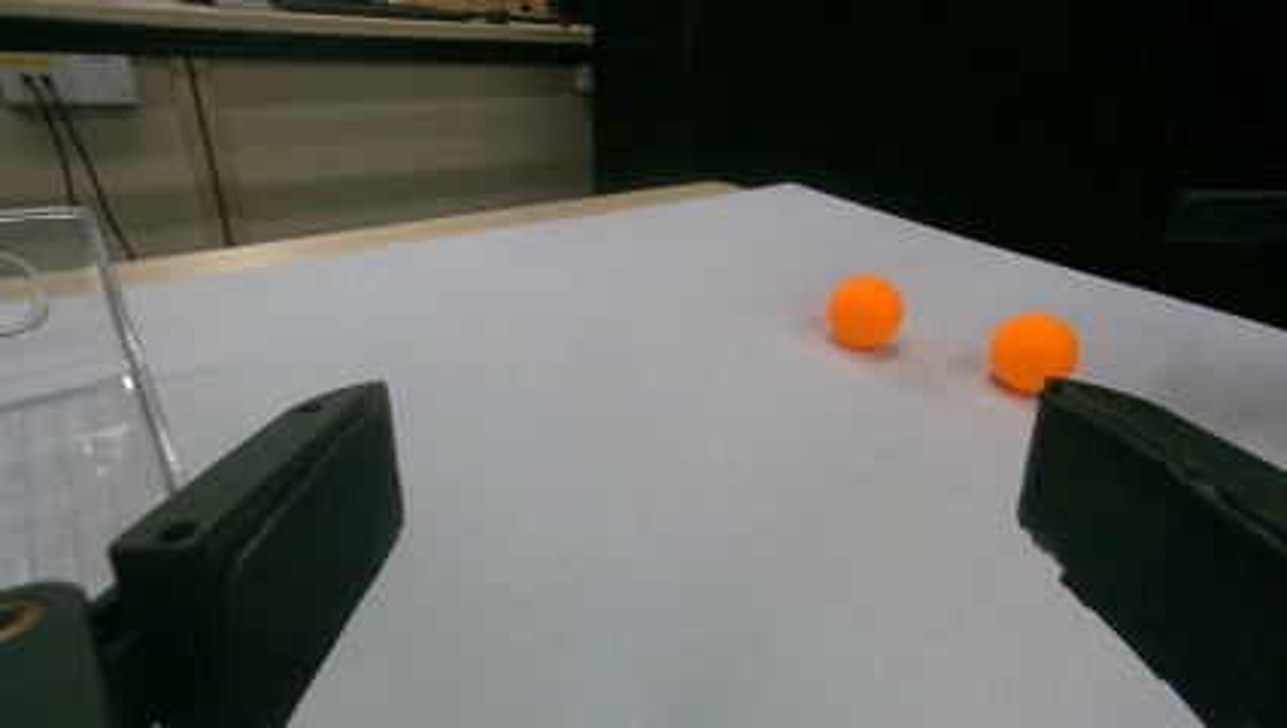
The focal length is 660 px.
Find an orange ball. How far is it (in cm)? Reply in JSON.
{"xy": [1033, 341], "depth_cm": 32.1}
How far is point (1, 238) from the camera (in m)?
0.241
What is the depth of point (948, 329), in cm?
40.4
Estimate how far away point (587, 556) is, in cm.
21.6
